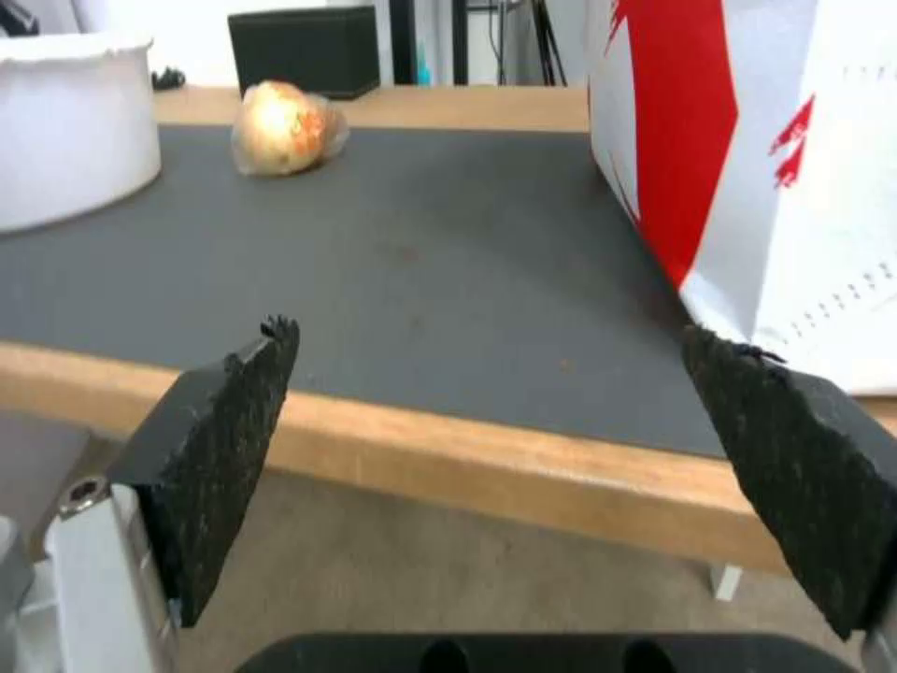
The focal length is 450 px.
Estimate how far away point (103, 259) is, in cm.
33.9
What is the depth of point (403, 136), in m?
0.535
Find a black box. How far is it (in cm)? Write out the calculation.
Position in the image: (319, 50)
Edges: (235, 59), (377, 51)
Apparent size = sqrt((377 - 235)^2 + (59 - 51)^2) = 142 px
Real size ≈ 22.9 cm
Depth = focal length * real size / apparent size = 450 * 22.9 / 142 = 72.6 cm
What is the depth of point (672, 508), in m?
0.166
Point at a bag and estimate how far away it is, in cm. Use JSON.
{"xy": [743, 115], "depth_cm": 16.9}
